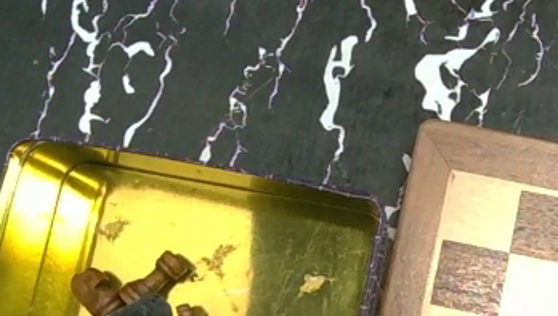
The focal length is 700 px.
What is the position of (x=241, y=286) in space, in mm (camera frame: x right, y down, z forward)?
(-18, 63, 341)

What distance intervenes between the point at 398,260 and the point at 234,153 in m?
0.107

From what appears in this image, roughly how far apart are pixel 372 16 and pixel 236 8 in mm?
73

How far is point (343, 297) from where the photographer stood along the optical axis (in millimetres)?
329

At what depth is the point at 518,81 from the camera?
345 millimetres

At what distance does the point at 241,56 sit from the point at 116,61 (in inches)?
2.67

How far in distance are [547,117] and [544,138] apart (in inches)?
0.44

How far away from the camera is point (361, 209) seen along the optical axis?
0.325 meters

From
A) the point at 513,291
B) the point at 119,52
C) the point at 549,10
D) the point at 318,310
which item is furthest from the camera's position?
the point at 119,52

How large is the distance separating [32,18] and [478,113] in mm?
248

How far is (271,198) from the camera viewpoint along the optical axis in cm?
34.7

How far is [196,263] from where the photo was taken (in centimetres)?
34.9

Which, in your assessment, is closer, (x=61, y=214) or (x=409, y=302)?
(x=409, y=302)

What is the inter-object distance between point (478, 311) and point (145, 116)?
200 mm

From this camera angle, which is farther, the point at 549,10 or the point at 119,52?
the point at 119,52

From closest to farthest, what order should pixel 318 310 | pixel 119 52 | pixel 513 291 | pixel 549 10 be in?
pixel 513 291 → pixel 318 310 → pixel 549 10 → pixel 119 52

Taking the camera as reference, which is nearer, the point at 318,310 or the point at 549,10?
the point at 318,310

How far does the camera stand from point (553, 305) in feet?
0.944

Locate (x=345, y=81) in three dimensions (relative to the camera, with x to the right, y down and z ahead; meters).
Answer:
(0.035, -0.039, 0.364)

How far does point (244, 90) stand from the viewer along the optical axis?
374 millimetres

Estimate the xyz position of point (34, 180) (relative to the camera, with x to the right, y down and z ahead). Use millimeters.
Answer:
(-113, 12, 346)

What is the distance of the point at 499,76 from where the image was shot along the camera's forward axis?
1.140 feet

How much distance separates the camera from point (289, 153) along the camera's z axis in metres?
0.359
